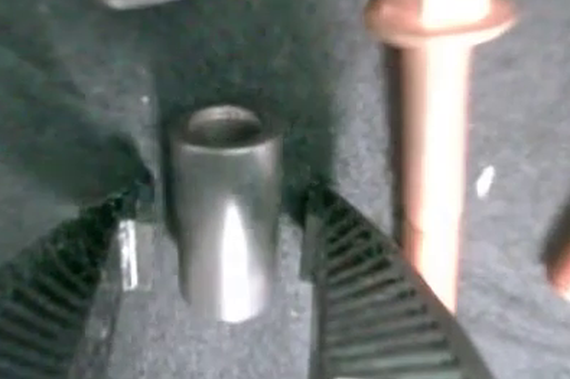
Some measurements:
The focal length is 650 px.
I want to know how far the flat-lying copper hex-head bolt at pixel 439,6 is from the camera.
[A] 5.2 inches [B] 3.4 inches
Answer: [B] 3.4 inches
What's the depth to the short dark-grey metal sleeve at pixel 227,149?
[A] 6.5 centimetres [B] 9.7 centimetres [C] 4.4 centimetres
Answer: [B] 9.7 centimetres
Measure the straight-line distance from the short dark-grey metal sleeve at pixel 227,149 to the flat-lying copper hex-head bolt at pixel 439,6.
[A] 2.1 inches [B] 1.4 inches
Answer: [B] 1.4 inches
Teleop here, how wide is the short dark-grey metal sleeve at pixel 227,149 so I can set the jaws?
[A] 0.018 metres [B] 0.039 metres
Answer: [A] 0.018 metres
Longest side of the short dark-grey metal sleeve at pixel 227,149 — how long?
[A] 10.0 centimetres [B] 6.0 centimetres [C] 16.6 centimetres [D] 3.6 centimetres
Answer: [D] 3.6 centimetres
